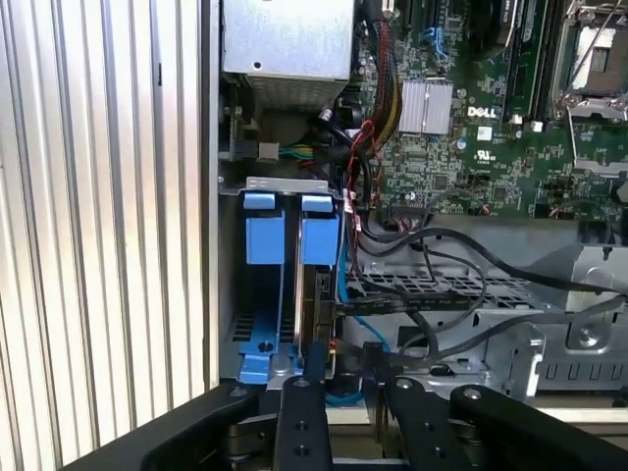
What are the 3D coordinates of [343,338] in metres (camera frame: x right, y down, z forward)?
(0.023, 0.073, 0.293)

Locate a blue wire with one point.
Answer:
(342, 295)

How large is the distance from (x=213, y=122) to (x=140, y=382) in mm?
314

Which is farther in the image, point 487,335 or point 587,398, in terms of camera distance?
point 587,398

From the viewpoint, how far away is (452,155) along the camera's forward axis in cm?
35.0

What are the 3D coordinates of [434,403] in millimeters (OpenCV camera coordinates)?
(29, 40, 94)

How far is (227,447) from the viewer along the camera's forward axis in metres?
0.092

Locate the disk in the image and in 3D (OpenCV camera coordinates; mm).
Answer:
(321, 295), at (5, 32, 228)

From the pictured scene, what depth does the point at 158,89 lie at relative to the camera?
344mm

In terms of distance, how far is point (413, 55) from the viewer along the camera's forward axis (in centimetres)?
32.8

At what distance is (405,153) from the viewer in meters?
0.346

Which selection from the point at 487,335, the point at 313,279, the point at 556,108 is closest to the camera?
the point at 313,279

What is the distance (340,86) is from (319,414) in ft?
0.564

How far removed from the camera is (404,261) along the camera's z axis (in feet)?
1.246

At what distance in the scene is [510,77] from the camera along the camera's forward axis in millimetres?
336

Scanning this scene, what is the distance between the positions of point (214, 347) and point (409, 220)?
0.215 metres

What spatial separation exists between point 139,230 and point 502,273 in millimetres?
350

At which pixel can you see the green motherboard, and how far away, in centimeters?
(491, 147), 35.1 centimeters

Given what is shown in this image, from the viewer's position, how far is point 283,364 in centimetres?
24.5

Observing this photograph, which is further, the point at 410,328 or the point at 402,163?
the point at 402,163
